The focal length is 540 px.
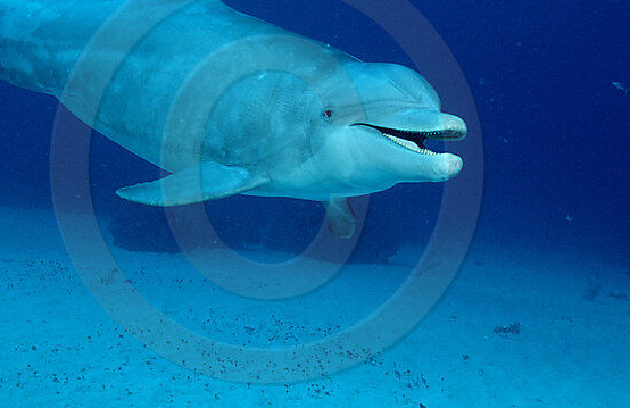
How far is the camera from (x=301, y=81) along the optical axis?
3.59 meters

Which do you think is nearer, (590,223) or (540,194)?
(590,223)

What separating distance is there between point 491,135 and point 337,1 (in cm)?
2760

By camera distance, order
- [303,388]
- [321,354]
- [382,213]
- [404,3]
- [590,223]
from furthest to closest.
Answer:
[404,3]
[590,223]
[382,213]
[321,354]
[303,388]

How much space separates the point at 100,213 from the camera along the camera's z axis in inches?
771

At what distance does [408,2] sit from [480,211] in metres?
30.2

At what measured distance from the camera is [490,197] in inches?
1922

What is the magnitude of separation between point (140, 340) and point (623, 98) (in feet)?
270

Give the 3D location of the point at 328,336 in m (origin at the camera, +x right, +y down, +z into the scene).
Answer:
(0.16, 2.04, 8.81)

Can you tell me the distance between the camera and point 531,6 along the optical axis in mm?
68521

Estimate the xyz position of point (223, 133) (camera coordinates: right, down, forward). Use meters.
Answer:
(-0.68, -0.52, 3.88)

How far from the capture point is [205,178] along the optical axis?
11.8 ft

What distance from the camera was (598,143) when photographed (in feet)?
261

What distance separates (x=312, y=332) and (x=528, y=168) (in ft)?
217

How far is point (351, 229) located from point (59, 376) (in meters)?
3.91

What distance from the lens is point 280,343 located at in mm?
8196

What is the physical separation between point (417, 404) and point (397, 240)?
1129 cm

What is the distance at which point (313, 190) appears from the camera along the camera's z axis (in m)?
3.79

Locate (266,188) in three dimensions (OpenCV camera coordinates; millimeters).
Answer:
(-355, -123, 3835)

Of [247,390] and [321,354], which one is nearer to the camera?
[247,390]

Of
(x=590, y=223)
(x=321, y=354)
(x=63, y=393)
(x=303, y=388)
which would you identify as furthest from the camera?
(x=590, y=223)

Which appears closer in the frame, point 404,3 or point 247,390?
point 247,390

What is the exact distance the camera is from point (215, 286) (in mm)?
10973
